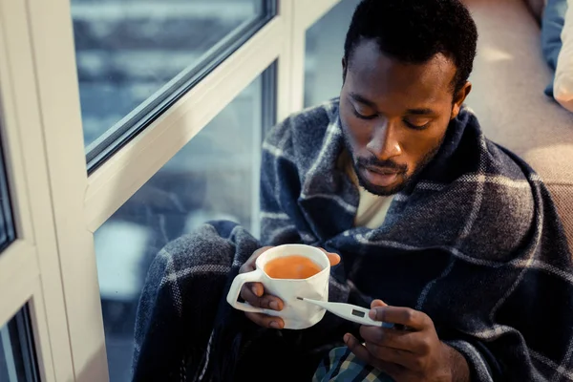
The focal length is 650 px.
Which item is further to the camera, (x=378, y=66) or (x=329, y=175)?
(x=329, y=175)

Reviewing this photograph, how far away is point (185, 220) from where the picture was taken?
118 cm

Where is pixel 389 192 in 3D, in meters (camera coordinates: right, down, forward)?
(0.14, 0.00, 0.87)

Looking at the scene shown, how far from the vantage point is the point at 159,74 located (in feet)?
3.32

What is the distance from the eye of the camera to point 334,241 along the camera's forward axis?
96cm

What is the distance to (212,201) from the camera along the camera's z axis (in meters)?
1.27

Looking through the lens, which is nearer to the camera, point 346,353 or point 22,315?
point 22,315

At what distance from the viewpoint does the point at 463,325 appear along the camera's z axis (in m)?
0.88

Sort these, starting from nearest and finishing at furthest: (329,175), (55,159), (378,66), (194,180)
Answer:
(55,159) < (378,66) < (329,175) < (194,180)

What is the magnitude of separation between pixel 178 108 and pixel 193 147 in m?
0.21

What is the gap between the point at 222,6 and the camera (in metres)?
1.20

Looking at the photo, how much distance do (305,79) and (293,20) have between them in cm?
15

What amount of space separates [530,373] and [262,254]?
41 cm

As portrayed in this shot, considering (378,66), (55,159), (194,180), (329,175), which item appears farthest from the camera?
(194,180)

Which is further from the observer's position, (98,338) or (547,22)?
(547,22)

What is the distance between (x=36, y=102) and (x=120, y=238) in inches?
15.3

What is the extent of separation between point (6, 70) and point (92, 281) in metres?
0.30

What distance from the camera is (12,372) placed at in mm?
716

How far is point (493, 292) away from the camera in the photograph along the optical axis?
87 centimetres

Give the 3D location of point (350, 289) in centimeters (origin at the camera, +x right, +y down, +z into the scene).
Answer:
(9, 15, 96)

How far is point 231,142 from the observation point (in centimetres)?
128

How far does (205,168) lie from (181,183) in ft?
0.29

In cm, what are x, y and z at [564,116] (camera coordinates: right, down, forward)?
(45, -12, 105)
